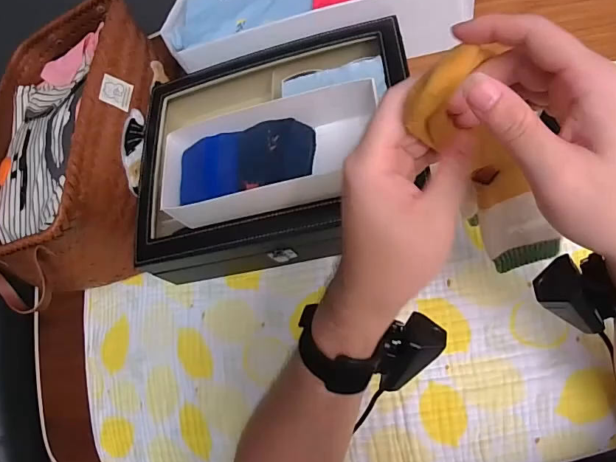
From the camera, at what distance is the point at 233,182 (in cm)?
42.4

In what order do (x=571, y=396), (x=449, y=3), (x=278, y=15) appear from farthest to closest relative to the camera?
(x=278, y=15) > (x=449, y=3) > (x=571, y=396)

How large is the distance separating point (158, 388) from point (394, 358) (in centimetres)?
33.9

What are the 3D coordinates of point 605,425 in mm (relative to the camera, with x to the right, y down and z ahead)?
(278, 203, 347)

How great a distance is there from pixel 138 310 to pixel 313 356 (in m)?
0.35

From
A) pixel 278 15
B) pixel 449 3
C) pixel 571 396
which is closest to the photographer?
pixel 571 396

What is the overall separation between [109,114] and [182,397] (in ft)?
1.11

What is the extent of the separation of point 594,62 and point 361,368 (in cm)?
23.5

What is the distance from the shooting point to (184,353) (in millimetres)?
523

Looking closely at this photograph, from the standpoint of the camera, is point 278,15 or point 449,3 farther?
point 278,15

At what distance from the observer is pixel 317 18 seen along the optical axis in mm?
499

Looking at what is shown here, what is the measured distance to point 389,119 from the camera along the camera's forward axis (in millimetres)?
238

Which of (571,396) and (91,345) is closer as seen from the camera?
(571,396)

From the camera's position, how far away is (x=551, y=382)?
37.8 cm

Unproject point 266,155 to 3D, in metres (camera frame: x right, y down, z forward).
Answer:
(-0.040, -0.068, 0.418)

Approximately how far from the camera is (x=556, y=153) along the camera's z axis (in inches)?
6.49

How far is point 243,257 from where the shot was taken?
0.48 meters

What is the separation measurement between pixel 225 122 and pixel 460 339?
12.58 inches

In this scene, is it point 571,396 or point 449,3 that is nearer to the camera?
point 571,396

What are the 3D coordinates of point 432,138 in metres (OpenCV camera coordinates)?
(0.070, -0.053, 0.249)

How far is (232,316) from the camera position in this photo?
20.25 inches

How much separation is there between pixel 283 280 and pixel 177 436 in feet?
0.78

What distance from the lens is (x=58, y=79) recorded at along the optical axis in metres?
0.62
